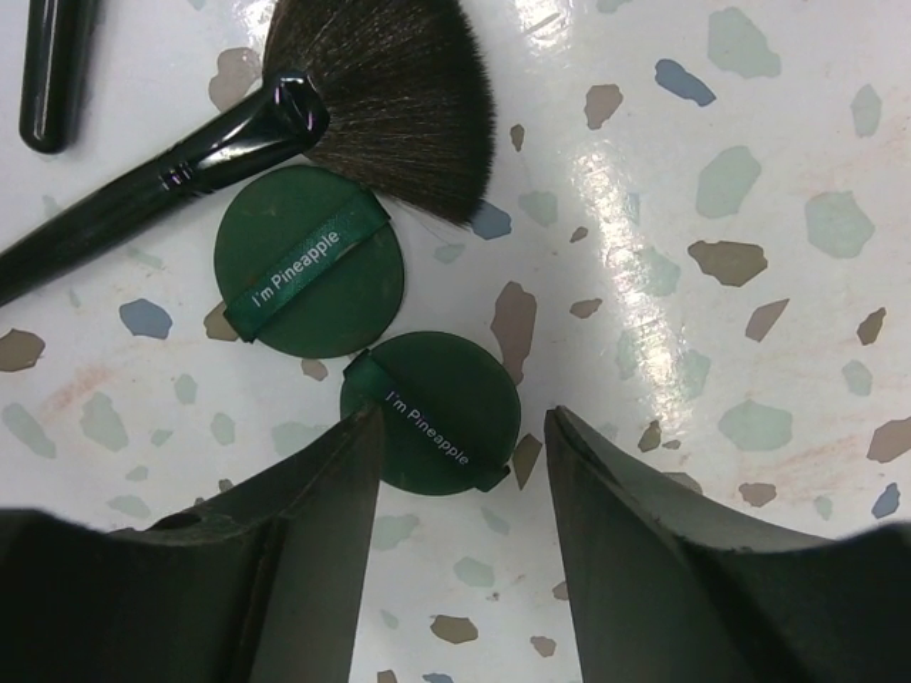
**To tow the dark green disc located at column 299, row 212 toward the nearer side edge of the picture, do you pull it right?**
No

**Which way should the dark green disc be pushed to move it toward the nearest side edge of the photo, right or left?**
Left

